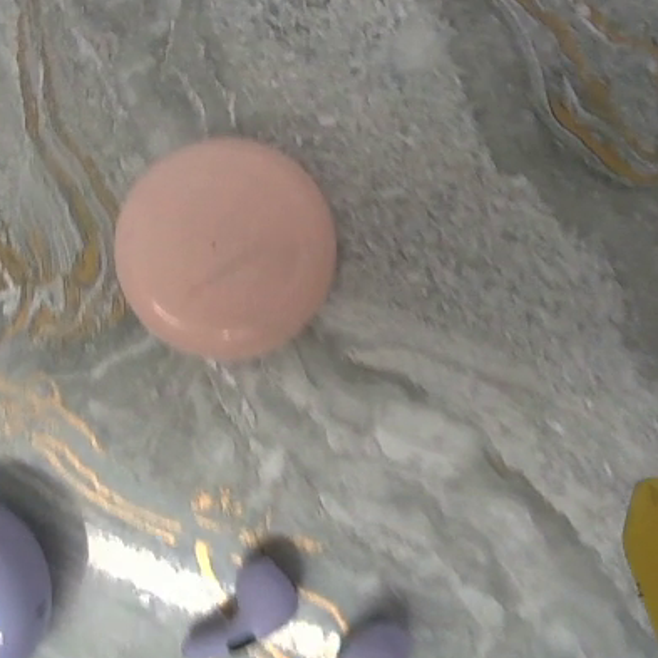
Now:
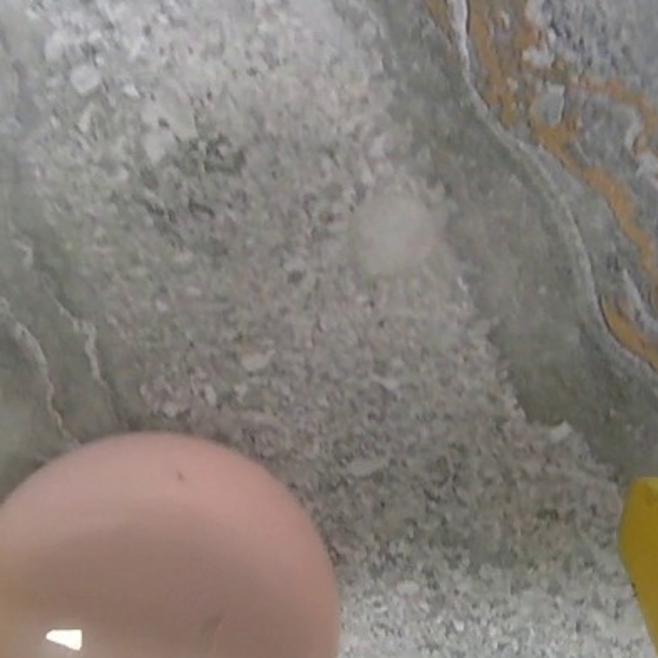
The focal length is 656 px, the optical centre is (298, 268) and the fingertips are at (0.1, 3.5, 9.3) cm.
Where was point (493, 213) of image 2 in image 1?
[479, 37]
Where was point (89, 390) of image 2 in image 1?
[228, 133]
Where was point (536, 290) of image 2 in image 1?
[506, 87]
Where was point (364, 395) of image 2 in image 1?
[392, 146]
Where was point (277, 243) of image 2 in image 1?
[345, 50]
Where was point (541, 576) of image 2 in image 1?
[503, 279]
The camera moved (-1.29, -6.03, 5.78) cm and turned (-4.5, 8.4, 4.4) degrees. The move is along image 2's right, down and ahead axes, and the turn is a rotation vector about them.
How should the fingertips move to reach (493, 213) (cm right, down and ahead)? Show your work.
In image 1: (479, 37)
Lens distortion: small
Corrected for the turn = (479, 37) rotated by (4.5, -8.4, -4.4) degrees = (363, -25)
Shift in y = -25 - 213 = -238 px
Pixels from centre = -25 - 268 = -293 px
Depth = (focal length · move down - pixels from centre · move ahead) / shift = (656 · (-6.03) - (-293) · 5.78) / (-238) = (-3955.68 - (-1693.54)) / (-238) = -2262.14 / (-238) = 9.5 cm
Right of the camera = (x - centre x) · depth / focal length = (493 - 298) · 9.5 / 656 = 2.8 cm
Down from the camera = (y - centre y) · depth / focal length = (213 - 268) · 9.5 / 656 = -0.8 cm
From the fingertips = (right, down, depth) - fingertips = (2.8, -0.8, 9.5) - (0.1, 3.5, 9.3) = (2.7, -4.3, 0.2) cm
Would the fingertips close on that exact spot? no
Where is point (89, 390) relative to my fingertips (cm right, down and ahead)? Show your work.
In image 1: (228, 133)
Lens distortion: small
Corrected for the turn = (228, 133) rotated by (4.5, -8.4, -4.4) degrees = (113, 83)
Shift in y = 83 - 390 = -307 px
Pixels from centre = 83 - 268 = -185 px
Depth = (focal length · move down - pixels from centre · move ahead) / shift = (656 · (-6.03) - (-185) · 5.78) / (-307) = (-3955.68 - (-1069.3)) / (-307) = -2886.38 / (-307) = 9.4 cm
Right of the camera = (x - centre x) · depth / focal length = (89 - 298) · 9.4 / 656 = -3.0 cm
Down from the camera = (y - centre y) · depth / focal length = (390 - 268) · 9.4 / 656 = 1.7 cm
From the fingertips = (right, down, depth) - fingertips = (-3.0, 1.7, 9.4) - (0.1, 3.5, 9.3) = (-3.1, -1.8, 0.1) cm
Would the fingertips close on that exact spot? maybe
